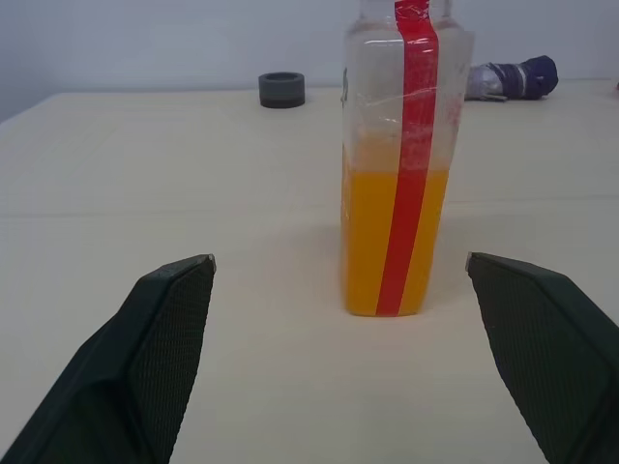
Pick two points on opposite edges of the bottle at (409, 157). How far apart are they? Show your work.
True size ≈ 4.5 cm
Edges: (342, 154), (450, 160)
Apparent size = √((450 − 342)² + (160 − 154)²) = 108 px
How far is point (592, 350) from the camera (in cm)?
6.0
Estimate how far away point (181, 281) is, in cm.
7.9
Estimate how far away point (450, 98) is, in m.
0.15
